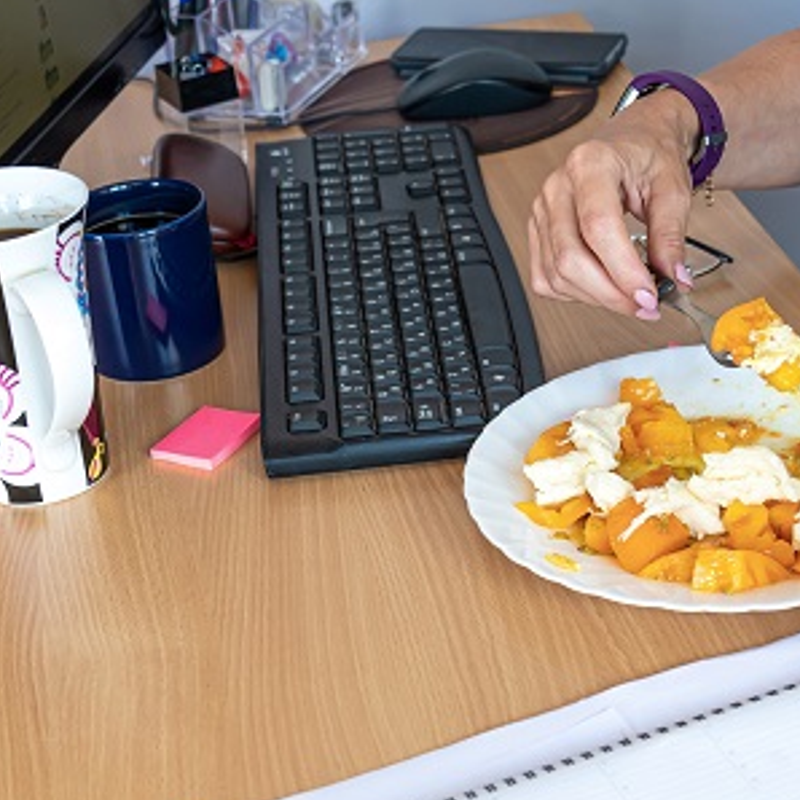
(1) What's the camera depth reading for the spiral notebook at (720, 787)? Report lengths in feet. Answer in JSON.
Solution: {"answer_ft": 3.1}
(2) Which is nearer to the camera, would you say: the black keyboard at (382, 302) or the black computer mouse at (476, 87)? Answer in JSON.
Solution: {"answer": "black keyboard"}
(3) How wide is the blue mug at (151, 280), for grasping purposes? Report lengths in feet. Answer in JSON.
Solution: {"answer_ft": 0.2}
(4) wondering how long the black computer mouse at (476, 87) is
Report lengths in feet. Answer in JSON.
Solution: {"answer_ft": 0.3}
